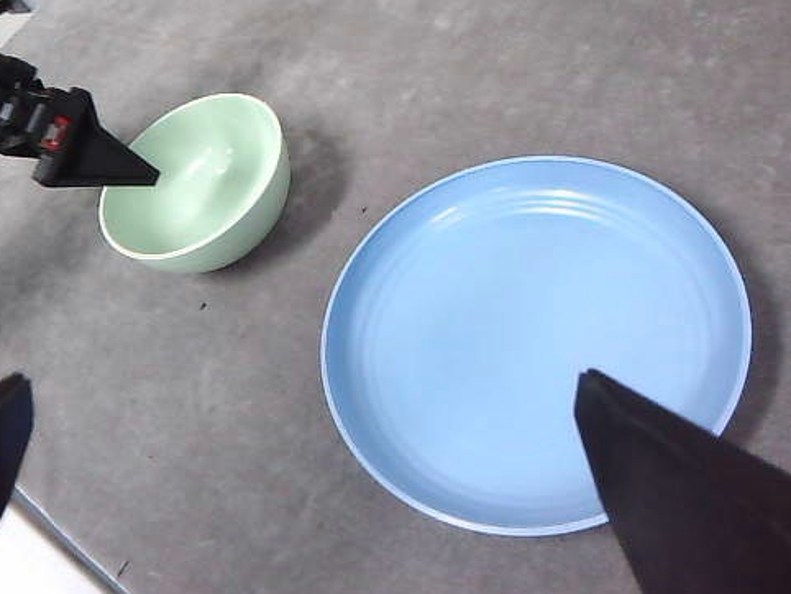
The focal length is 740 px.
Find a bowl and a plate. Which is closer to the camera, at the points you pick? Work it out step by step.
Bowl: at (215, 202), depth: about 52.4 cm
Plate: at (525, 273), depth: about 39.2 cm
Comparison: 39.2 < 52.4
Closer to the camera: plate
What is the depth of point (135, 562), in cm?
39.2
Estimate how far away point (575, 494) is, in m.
0.316
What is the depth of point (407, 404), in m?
0.374
